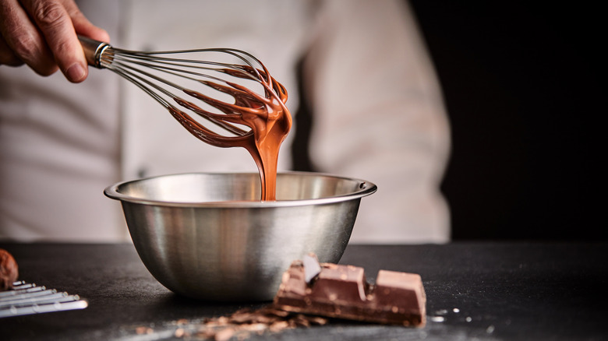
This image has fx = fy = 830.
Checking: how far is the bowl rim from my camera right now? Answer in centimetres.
53.9

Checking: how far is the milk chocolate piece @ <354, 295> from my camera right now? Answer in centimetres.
53.4

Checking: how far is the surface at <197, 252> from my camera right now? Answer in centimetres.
55.6

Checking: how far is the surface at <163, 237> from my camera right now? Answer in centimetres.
56.2

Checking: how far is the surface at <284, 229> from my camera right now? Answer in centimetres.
55.4

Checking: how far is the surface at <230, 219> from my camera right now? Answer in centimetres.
54.6

